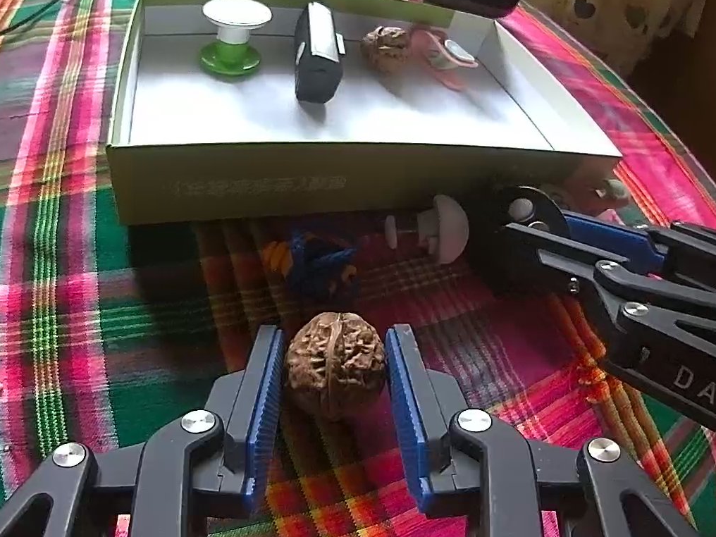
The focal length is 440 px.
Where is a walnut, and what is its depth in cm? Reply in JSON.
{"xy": [334, 363], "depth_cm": 10.5}
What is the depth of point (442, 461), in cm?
7.1
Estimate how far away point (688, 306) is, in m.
0.09
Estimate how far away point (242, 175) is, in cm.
13.6
